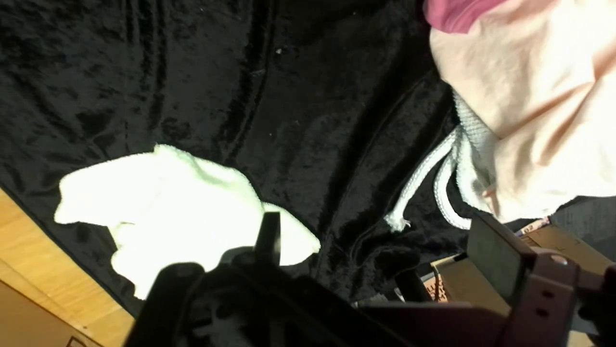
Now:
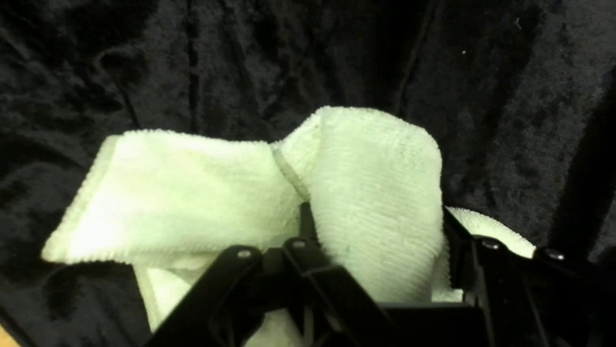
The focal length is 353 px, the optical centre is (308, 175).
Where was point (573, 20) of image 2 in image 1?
[325, 121]
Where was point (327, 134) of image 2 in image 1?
[195, 177]
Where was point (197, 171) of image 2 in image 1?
[139, 189]
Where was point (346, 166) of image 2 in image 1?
[201, 193]
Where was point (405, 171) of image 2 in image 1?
[225, 196]
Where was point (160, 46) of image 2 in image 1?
[120, 131]
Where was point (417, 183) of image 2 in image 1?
[230, 202]
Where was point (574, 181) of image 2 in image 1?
[331, 191]
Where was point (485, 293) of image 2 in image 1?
on the gripper
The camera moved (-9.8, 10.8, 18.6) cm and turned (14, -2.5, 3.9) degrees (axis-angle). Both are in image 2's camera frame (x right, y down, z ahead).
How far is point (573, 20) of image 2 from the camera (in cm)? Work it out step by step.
Match in image 1: (325, 121)
Lens distortion: small
Corrected for the turn = (325, 121) rotated by (-14, 2.5, -3.9) degrees = (340, 206)
Shift in x = 340 − 573 = -233 px
Pixels from centre = 340 − 308 = 32 px
Depth = (focal length × move right − pixels from centre × move ahead) / shift = (353 × (-9.8) − 32 × 18.6) / (-233) = (-3459.4 − 595.2) / (-233) = -4054.6 / (-233) = 17.4 cm
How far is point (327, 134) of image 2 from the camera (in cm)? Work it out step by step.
Match in image 1: (195, 177)
Lens distortion: small
Corrected for the turn = (195, 177) rotated by (-14, 2.5, -3.9) degrees = (212, 272)
Shift in y = 272 − 134 = 138 px
Pixels from centre = 272 − 175 = 97 px
Depth = (focal length × move down − pixels from centre × move ahead) / shift = (353 × 10.8 − 97 × 18.6) / 138 = (3812.4 − 1804.2) / 138 = 2008.2 / 138 = 14.6 cm
